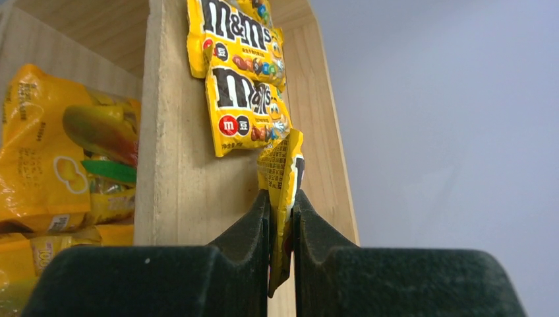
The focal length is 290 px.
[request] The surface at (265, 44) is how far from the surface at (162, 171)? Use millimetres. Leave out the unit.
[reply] 148
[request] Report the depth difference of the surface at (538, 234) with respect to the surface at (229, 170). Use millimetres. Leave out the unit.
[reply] 74
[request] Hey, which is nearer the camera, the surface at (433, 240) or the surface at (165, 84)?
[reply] surface at (165, 84)
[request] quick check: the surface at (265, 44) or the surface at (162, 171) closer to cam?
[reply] surface at (162, 171)
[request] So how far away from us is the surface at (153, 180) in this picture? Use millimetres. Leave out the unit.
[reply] 136
